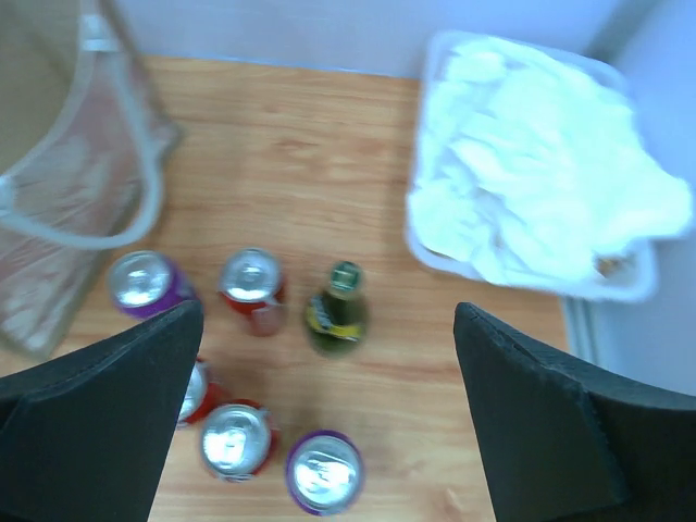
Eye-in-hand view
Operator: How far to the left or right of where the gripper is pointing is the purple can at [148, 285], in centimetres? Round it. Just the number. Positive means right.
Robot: -17
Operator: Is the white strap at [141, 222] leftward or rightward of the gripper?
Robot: left
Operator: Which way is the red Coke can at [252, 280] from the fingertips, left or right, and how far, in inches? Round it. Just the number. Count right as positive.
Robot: -3
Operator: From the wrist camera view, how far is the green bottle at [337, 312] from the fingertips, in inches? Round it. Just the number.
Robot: 8
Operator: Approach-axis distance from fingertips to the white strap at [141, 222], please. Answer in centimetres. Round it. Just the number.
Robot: 22
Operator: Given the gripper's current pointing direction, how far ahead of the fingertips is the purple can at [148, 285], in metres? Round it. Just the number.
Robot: 0.15
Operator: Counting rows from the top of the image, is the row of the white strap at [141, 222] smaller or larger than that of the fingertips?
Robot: smaller
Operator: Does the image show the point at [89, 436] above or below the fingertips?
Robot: below
